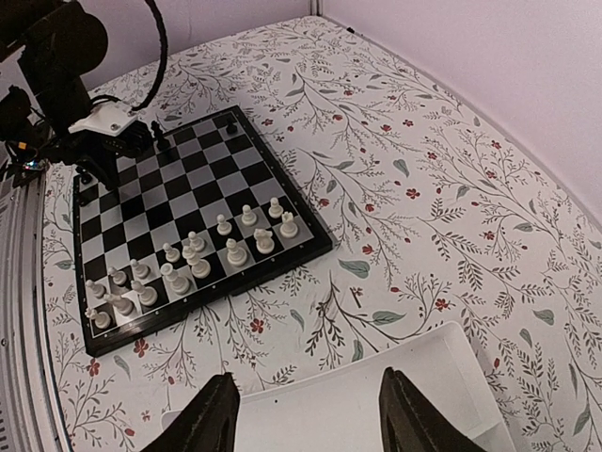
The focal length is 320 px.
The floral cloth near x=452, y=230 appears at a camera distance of 13.5 in.
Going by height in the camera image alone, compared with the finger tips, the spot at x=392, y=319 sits higher.
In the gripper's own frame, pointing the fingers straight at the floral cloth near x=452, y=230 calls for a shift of 6.8 in to the right and 2.6 in down.
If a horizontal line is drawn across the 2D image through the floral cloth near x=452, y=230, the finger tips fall below it.
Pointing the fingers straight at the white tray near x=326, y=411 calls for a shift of 0.8 in to the right and 6.3 in down.
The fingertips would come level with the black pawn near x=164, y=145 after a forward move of 14.2 in.
